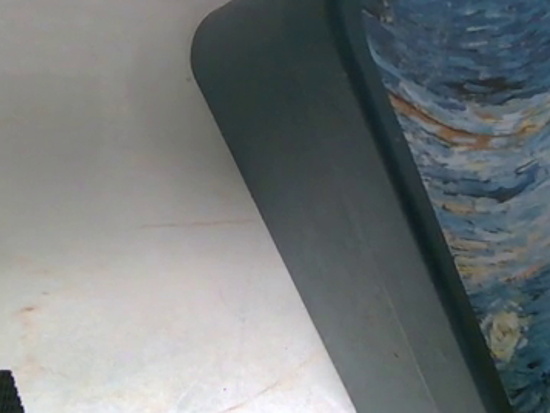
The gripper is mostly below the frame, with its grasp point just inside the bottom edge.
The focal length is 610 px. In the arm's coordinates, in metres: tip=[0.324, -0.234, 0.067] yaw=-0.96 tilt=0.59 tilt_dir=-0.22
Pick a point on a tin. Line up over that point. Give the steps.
Tin: pixel (338, 258)
Where the gripper would land: (219, 319)
Offset right in the picture: about 0.009 m
Offset up in the picture: about 0.021 m
Picture right, in the arm's axes = (cos(yaw), sin(yaw)) = (cos(-0.96), sin(-0.96)) = (0.574, -0.819)
Picture up, in the arm's axes = (-sin(yaw), cos(yaw)) = (0.819, 0.574)
Move = offset right * picture right + offset up * picture up = 0.009 * (0.574, -0.819) + 0.021 * (0.819, 0.574) = (0.022, 0.005) m
New position = tip + move = (0.324, -0.234) + (0.022, 0.005) = (0.346, -0.229) m
Length of the move = sqrt(0.022^2 + 0.005^2) = 0.023 m
Lined up before moving (within 0.02 m)? 0.023 >= 0.02, so no
